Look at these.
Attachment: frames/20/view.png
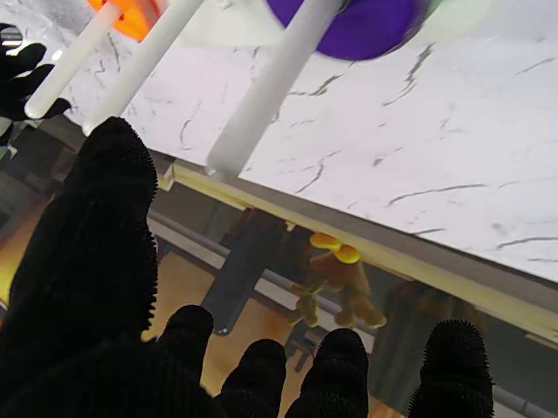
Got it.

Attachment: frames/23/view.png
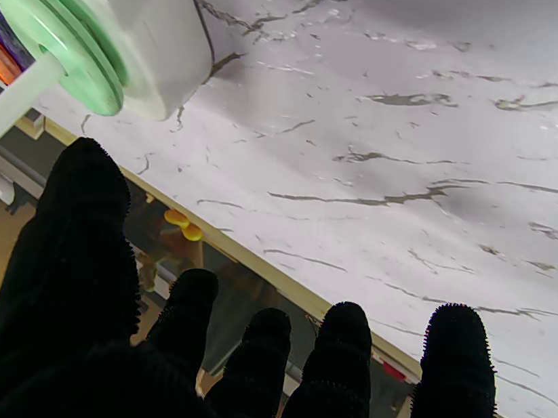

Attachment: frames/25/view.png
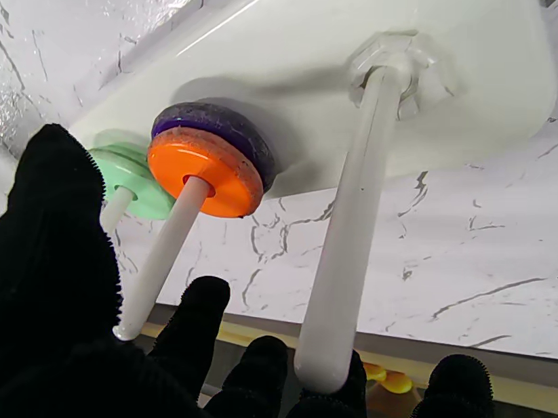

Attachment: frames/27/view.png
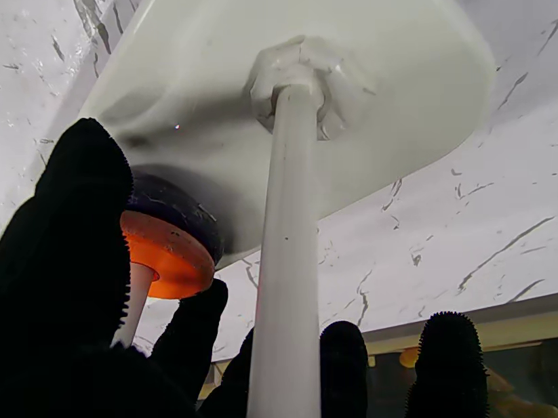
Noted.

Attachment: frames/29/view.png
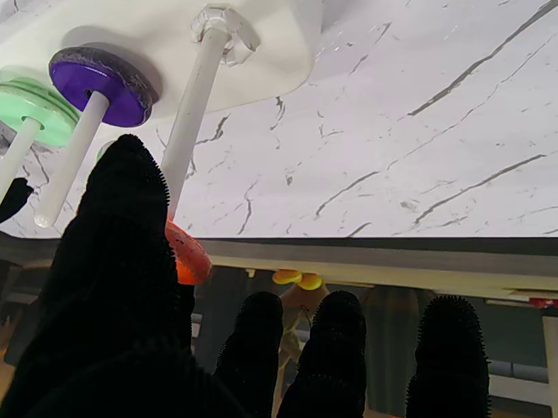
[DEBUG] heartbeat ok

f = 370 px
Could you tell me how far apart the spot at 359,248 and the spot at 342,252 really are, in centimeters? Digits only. 2.9
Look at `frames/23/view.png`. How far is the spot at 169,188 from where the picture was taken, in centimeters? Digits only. 41.5
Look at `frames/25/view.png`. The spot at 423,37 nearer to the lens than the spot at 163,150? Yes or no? Yes
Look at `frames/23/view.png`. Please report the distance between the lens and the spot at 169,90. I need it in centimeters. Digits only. 14.4
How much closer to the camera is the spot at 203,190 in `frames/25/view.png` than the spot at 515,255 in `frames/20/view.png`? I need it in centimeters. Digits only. 17.6
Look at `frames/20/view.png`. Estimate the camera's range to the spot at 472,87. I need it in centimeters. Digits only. 19.3
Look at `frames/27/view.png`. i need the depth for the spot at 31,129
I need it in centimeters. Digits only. 15.0
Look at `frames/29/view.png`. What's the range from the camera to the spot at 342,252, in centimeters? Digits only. 64.6
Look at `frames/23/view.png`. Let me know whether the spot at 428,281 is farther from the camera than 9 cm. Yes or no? Yes
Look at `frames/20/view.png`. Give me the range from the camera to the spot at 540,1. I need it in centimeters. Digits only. 14.5
